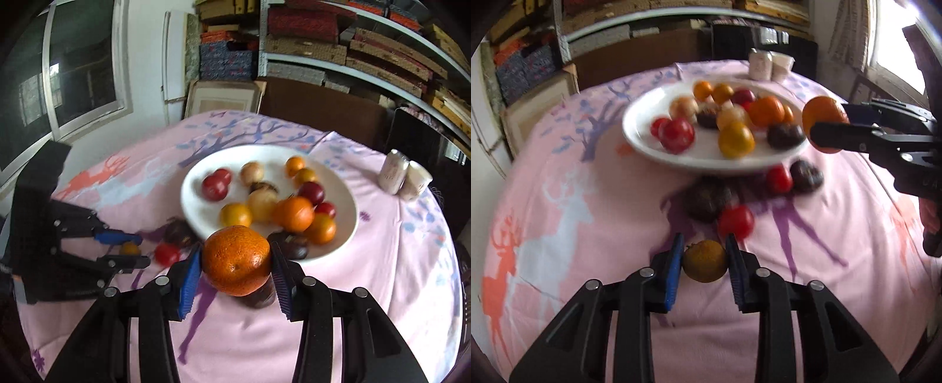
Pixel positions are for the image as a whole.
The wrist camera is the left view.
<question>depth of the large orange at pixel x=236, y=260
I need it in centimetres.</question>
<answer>10.0</answer>
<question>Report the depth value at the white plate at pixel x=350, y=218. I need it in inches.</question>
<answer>8.3</answer>
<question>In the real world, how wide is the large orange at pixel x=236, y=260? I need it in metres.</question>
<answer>0.041</answer>
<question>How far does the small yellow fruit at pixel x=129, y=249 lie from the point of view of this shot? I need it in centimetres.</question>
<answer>17.1</answer>
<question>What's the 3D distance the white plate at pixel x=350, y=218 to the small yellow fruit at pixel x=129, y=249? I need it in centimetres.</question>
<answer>27.9</answer>
